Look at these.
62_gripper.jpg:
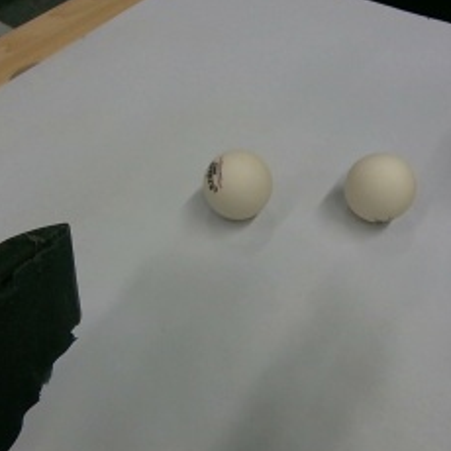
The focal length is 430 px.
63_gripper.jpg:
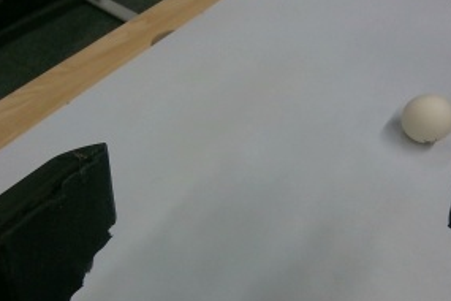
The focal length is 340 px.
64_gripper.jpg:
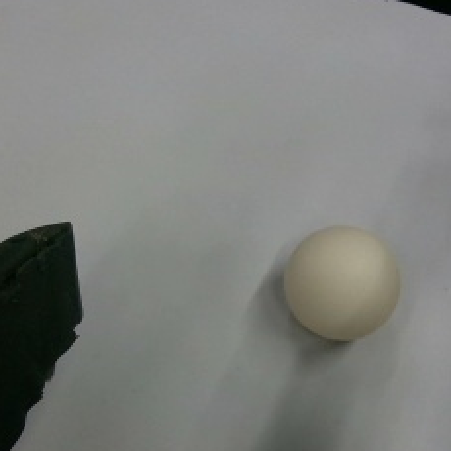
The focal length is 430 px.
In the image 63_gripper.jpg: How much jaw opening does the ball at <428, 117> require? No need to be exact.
About 4 cm.
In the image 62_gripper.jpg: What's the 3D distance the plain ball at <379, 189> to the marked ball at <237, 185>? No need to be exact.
About 8 cm.
